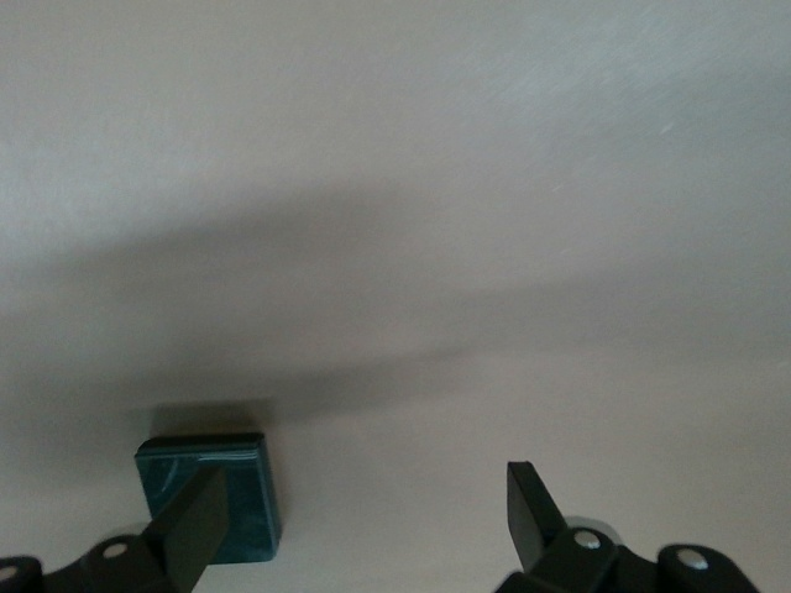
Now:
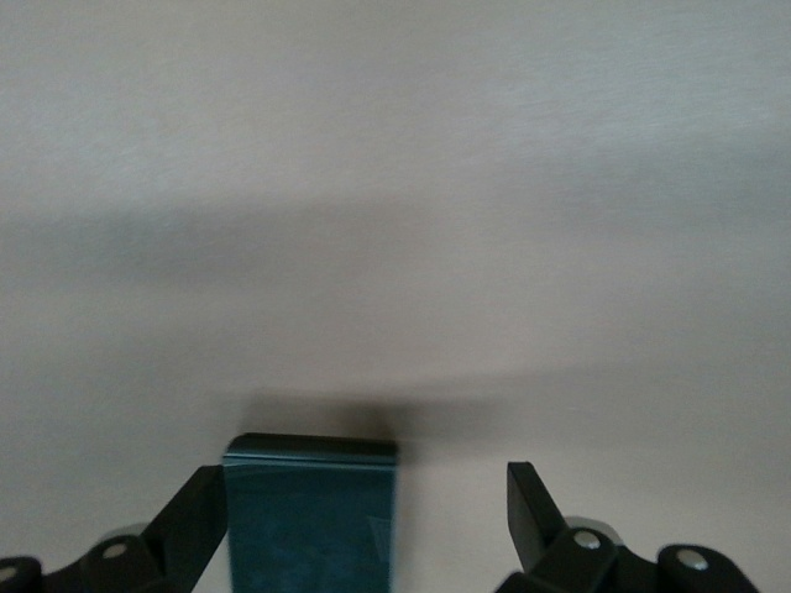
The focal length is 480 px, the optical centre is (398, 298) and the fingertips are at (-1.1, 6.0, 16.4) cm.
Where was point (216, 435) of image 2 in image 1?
[129, 440]
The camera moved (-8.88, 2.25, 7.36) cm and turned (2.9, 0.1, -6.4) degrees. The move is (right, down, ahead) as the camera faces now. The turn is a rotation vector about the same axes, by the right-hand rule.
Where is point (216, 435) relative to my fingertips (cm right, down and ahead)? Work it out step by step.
Same point in image 1: (129, 440)
Lens distortion: small
Corrected for the turn = (129, 440) rotated by (-2.9, -0.1, 6.4) degrees = (108, 435)
Disparity in x = 108 − 216 = -108 px
Pixels from centre = 108 − 398 = -290 px
Depth = (focal length × move right − pixels from centre × move ahead) ÷ disparity = (480 × (-8.88) − (-290) × 7.36) ÷ (-108) = (-4262.4 − (-2134.4)) ÷ (-108) = -2128 ÷ (-108) = 19.7 cm
Right of the camera = (x − centre x) × depth ÷ focal length = (216 − 398) × 19.7 ÷ 480 = -7.5 cm
Down from the camera = (y − centre y) × depth ÷ focal length = (435 − 298) × 19.7 ÷ 480 = 5.6 cm
From the fingertips = (right, down, depth) − fingertips = (-7.5, 5.6, 19.7) − (-1.1, 6.0, 16.4) = (-6.4, -0.4, 3.3) cm
Between the fingers? no
